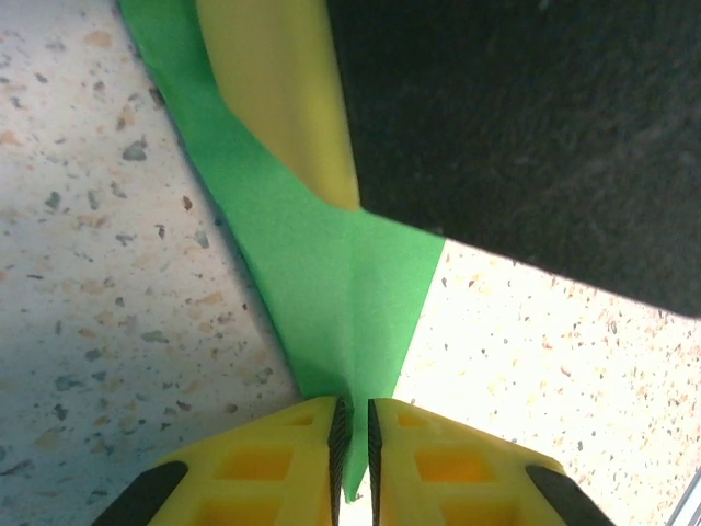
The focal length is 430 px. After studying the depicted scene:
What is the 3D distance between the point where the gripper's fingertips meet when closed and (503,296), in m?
0.054

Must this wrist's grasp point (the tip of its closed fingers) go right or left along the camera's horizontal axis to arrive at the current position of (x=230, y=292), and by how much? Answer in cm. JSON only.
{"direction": "left", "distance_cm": 2.4}

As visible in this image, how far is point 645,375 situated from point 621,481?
0.135ft

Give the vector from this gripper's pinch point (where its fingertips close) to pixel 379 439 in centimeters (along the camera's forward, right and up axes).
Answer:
(-1.9, 0.4, 0.4)

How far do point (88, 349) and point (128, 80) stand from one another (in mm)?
46

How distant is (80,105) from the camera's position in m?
0.067

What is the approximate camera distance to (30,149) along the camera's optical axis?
0.213 ft

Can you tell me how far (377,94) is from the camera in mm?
37

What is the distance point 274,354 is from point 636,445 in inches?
6.07

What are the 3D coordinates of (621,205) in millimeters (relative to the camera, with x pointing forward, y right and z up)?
(34, 22, 5)

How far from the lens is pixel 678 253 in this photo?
34 millimetres

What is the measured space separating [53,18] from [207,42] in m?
0.025

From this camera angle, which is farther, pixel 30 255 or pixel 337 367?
pixel 337 367

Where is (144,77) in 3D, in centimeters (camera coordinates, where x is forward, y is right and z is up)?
(7.1, -3.5, 3.1)

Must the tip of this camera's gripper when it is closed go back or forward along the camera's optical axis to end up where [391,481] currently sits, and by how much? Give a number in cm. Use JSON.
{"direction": "back", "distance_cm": 3.3}

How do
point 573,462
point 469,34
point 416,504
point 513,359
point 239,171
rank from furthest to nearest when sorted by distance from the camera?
point 573,462
point 513,359
point 239,171
point 416,504
point 469,34

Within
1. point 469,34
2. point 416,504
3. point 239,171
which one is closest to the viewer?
point 469,34

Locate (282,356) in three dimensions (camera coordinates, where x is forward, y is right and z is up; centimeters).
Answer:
(8.9, -1.4, -2.0)

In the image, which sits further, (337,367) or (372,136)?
(337,367)

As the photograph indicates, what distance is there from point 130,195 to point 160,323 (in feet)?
0.076

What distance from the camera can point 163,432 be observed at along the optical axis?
7.9 cm

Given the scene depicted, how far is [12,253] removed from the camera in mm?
65

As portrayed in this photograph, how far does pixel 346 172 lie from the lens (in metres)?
0.042

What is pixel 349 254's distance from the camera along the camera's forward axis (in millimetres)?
91

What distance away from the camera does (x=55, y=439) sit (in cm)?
7.1

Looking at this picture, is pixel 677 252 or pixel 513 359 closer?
pixel 677 252
